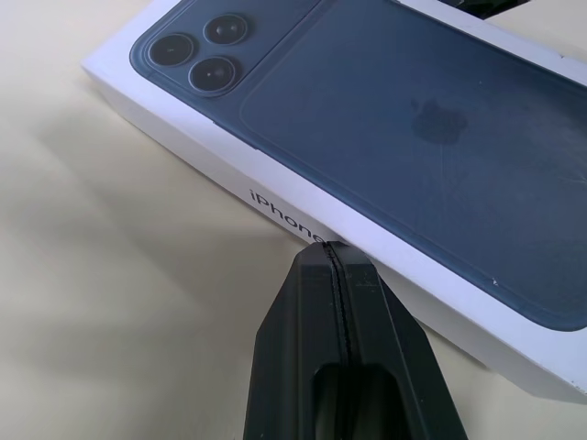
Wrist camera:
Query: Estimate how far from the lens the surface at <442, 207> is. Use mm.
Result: Approximately 91 mm.
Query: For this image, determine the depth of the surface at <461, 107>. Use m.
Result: Roughly 0.103 m.
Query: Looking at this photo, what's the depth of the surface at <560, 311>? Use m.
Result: Close to 0.082 m.
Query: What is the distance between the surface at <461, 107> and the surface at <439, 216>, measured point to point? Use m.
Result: That's roughly 0.036 m.
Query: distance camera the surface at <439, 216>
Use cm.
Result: It's roughly 9.0 cm from the lens.
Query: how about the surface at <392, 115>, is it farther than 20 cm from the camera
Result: nope
